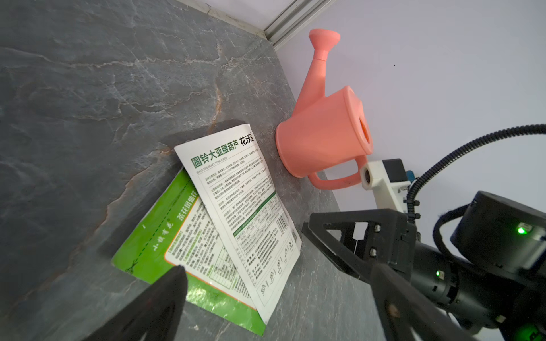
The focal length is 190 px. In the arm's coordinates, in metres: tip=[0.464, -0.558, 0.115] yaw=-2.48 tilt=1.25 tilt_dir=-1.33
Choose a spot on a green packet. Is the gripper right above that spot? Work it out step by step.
Green packet: at (175, 237)
Spot straight below the gripper: (183, 284)
Offset right in the image ≈ -0.018 m
Offset up in the image ≈ 0.027 m
Image right, in the arm's axes = (cos(yaw), sin(yaw)) = (cos(-2.48), sin(-2.48)) = (-0.789, -0.614)
Image up, in the arm's axes = (-sin(yaw), cos(yaw)) = (0.614, -0.789)
Move = offset right · image right + offset up · image up = -0.018 · (-0.789, -0.614) + 0.027 · (0.614, -0.789) = (0.031, -0.010) m
Target = tip + move = (0.464, -0.558) + (0.031, -0.010) = (0.495, -0.568) m
Distance to move = √(0.031² + (-0.010)²) = 0.033 m
Lined up (within 0.02 m)? 0.033 ≥ 0.02, so no
